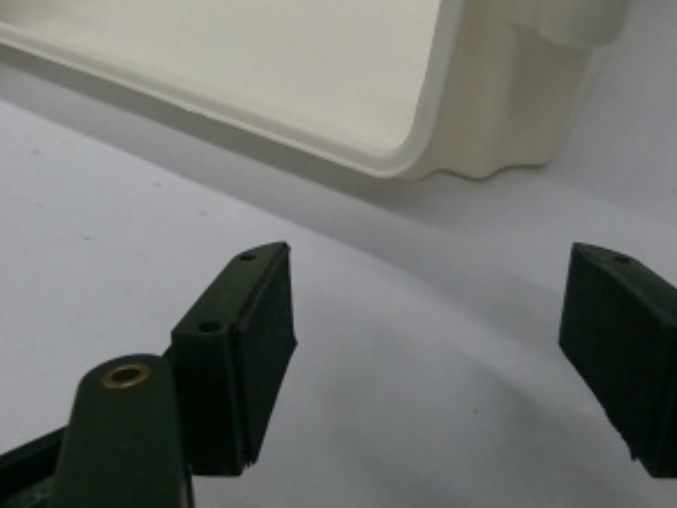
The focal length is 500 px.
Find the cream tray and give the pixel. 278,63
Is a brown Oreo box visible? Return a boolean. False
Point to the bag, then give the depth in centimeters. I can't find the bag in this picture.
